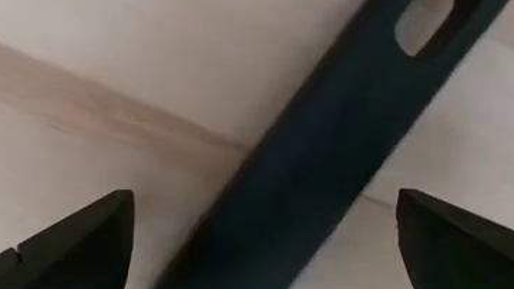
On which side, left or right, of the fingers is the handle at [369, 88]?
right
